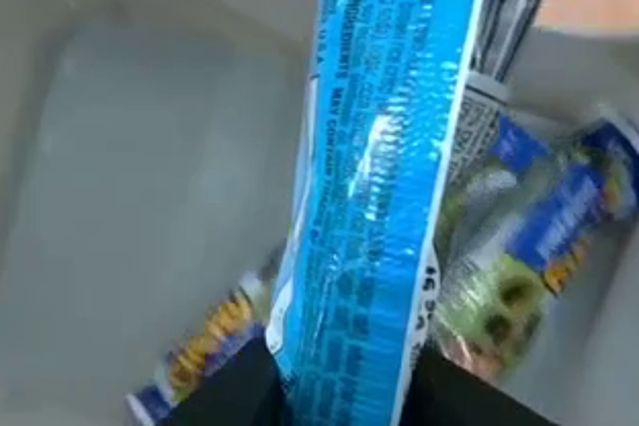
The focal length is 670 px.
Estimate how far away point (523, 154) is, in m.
0.175
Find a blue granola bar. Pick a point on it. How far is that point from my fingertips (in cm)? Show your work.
Where the fingertips would meet: pixel (337, 368), depth ~ 11.0 cm
Blue granola bar: pixel (377, 185), depth ~ 7.6 cm
Ahead = object depth - fingertip depth = 7.6 - 11.0 = -3.4 cm
Right of the fingertips ~ 0.1 cm
Down from the fingertips ~ -2.7 cm
Distance = sqrt(ahead**2 + right**2 + down**2) = sqrt((-3.4)**2 + 0.1**2 + (-2.7)**2) = 4.3 cm
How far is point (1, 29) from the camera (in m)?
0.172
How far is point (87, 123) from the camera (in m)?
0.206
